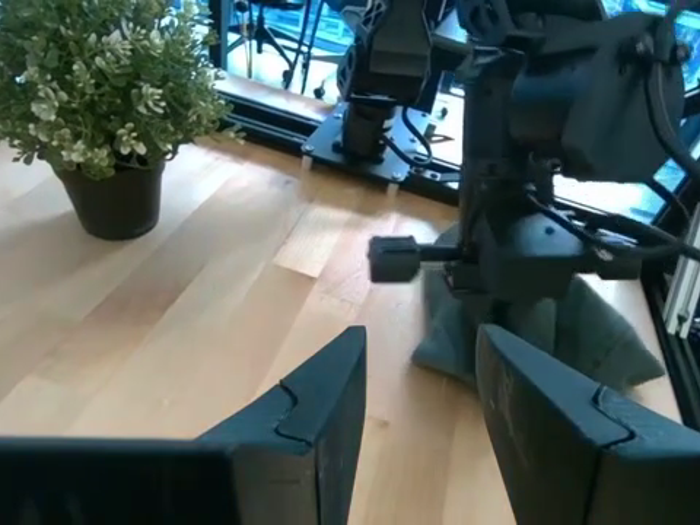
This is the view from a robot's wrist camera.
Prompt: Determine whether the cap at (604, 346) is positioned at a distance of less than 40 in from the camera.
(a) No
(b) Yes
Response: b

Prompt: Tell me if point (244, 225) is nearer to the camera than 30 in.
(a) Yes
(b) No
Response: a

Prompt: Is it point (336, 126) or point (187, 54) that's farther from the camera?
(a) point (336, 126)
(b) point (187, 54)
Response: a

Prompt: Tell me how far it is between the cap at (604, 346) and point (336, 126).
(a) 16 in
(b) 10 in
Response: a

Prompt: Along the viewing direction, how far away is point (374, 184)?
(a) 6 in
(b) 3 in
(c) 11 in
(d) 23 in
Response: d

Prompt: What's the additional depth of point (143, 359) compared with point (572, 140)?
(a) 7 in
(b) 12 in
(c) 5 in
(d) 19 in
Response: c

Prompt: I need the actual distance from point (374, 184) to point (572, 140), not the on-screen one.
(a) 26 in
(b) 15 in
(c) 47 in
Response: b

